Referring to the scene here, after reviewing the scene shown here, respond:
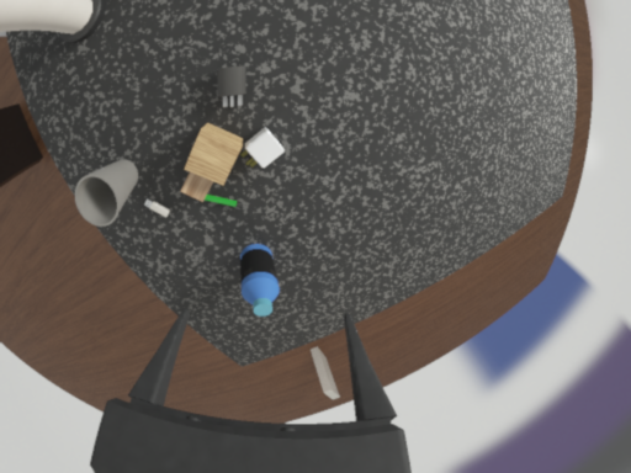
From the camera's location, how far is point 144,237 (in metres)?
0.391

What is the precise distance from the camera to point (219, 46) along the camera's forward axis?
26.5 centimetres

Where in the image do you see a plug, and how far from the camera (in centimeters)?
(263, 148), 34.0 centimeters

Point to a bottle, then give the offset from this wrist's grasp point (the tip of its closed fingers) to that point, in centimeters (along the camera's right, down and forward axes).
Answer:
(258, 278), offset (-6.3, 2.5, 26.2)

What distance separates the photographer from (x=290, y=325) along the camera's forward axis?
2.068 ft

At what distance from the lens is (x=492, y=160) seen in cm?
50.6

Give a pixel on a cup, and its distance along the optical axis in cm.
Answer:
(101, 196), 28.2 cm

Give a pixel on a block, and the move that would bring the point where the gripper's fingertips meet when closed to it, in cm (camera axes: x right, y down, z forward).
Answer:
(213, 153), offset (-10.6, -15.3, 17.3)

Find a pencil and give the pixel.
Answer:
[223, 201]

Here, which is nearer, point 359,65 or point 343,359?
point 359,65

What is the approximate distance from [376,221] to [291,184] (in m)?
0.201

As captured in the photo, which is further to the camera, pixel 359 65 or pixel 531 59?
pixel 531 59

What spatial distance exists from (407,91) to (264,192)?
1.024 feet

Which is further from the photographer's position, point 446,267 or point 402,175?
point 446,267

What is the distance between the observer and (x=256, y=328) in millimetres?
604

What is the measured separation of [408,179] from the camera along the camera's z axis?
474 millimetres

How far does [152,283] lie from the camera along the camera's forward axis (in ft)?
1.472

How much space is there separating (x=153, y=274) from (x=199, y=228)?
0.157m

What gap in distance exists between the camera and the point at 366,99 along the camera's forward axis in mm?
365

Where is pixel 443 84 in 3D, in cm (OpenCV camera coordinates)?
(24.5, -29.2, 37.3)

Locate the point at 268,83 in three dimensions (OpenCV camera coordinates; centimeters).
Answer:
(-7.0, -22.7, 31.6)

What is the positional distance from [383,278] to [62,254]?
6.472 feet

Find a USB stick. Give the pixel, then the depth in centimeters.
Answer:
[157,207], 36.3 centimeters
